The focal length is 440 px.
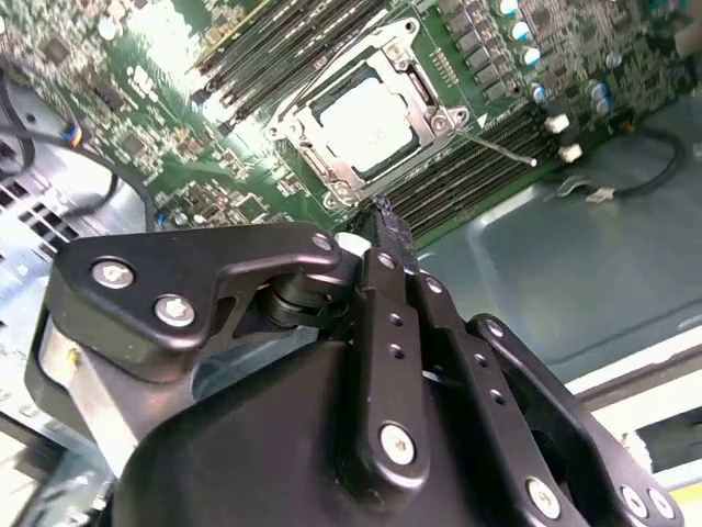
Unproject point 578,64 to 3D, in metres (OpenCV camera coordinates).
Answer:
(0.126, -0.107, 0.236)

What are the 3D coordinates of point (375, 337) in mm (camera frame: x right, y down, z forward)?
(5, 15, 86)

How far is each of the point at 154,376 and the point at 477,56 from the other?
8.88 inches

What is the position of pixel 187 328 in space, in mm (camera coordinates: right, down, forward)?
(-27, 11, 72)

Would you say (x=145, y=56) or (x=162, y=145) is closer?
(x=145, y=56)

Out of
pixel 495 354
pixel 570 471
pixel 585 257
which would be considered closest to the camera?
pixel 570 471

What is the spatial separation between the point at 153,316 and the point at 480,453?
0.06m

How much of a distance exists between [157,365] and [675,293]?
18.5 cm

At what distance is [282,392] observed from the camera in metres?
0.07

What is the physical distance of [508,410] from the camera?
0.08 meters

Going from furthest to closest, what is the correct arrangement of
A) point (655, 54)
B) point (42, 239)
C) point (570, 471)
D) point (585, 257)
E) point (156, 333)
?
point (42, 239)
point (655, 54)
point (585, 257)
point (570, 471)
point (156, 333)

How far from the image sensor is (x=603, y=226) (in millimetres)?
216

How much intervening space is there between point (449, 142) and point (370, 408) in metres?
0.22

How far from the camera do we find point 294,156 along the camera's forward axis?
0.27 metres

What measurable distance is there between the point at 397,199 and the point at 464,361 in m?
0.19

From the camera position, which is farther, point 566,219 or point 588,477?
point 566,219

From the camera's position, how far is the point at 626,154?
0.24m

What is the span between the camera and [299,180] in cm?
27.4

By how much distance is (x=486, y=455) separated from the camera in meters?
0.07

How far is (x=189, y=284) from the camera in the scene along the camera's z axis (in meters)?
0.08

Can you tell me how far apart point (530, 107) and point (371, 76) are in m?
0.09

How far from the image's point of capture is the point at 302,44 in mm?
229
